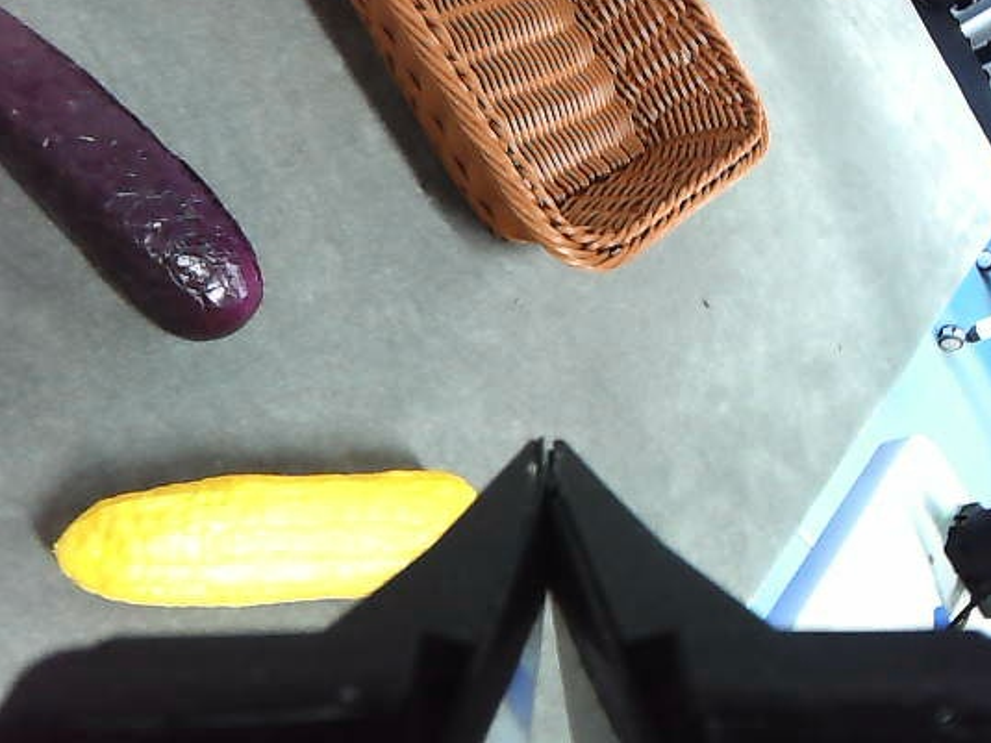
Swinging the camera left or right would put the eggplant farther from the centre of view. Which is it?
right
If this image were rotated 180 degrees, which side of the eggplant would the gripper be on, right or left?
left
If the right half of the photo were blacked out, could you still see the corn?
yes
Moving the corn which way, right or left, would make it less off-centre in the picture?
right
